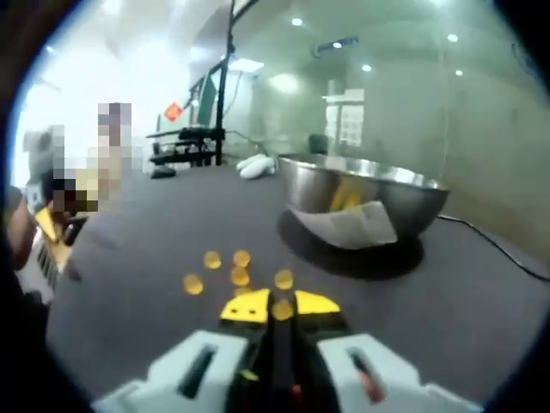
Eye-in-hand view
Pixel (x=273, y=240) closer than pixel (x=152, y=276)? no
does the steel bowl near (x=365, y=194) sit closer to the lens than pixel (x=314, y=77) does yes
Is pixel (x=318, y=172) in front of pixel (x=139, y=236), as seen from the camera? yes
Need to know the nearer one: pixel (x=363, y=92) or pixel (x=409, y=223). pixel (x=409, y=223)
